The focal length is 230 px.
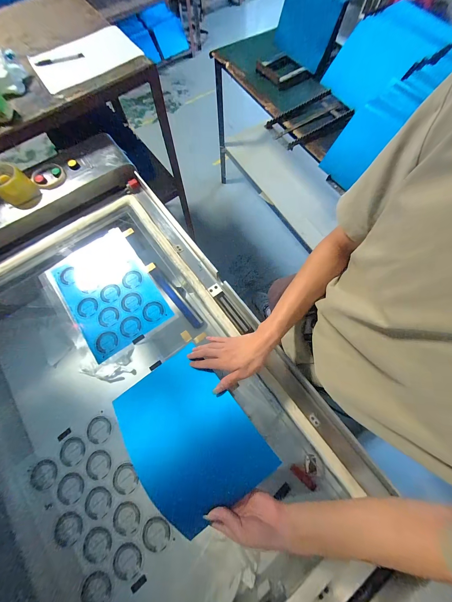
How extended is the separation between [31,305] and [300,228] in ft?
4.62

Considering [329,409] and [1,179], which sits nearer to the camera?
[329,409]

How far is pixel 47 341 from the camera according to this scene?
32.34 inches

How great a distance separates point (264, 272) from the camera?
1620 mm

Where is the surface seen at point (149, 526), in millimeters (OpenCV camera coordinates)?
(-146, 432, 434)

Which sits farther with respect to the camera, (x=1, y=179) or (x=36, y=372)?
(x=36, y=372)

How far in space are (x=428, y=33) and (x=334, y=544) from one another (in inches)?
69.32

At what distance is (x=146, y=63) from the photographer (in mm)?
634

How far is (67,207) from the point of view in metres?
0.66

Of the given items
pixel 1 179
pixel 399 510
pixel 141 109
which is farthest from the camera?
pixel 141 109

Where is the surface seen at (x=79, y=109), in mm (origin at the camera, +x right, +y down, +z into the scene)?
(-405, -529, 625)

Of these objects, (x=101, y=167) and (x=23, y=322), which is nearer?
(x=101, y=167)

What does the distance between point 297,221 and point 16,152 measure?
4.347 feet

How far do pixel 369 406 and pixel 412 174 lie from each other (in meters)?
0.27

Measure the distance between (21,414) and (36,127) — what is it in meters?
0.84

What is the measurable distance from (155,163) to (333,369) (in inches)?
42.19

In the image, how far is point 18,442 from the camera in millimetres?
666

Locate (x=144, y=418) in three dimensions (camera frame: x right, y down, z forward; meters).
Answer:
(-0.166, 0.240, 0.461)

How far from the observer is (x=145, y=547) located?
16.74 inches

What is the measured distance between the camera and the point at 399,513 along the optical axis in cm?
32.8

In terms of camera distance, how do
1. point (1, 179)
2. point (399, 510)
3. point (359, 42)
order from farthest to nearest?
point (359, 42) > point (1, 179) > point (399, 510)

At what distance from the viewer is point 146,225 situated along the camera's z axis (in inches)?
25.89

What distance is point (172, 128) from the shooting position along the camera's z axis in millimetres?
2200
